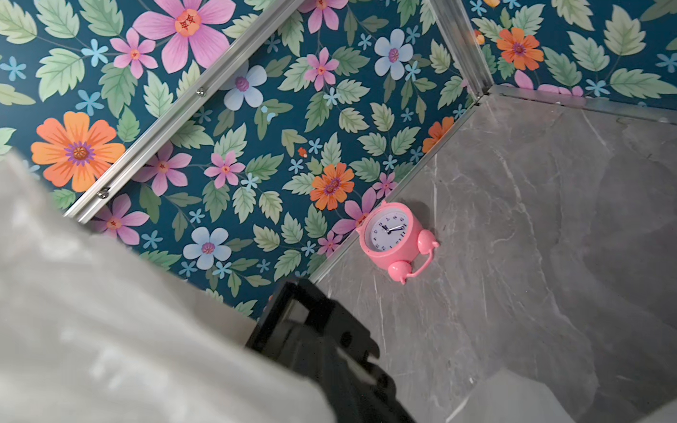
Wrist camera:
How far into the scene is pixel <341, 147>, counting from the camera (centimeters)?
Approximately 65.5 cm
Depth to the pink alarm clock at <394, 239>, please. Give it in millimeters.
Approximately 574 mm
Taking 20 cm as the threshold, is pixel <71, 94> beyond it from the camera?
Yes
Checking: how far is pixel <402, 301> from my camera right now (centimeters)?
Approximately 53.7 cm
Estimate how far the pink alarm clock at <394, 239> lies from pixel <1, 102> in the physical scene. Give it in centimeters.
Approximately 62.0 cm
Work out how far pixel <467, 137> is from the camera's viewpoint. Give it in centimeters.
Approximately 64.8 cm
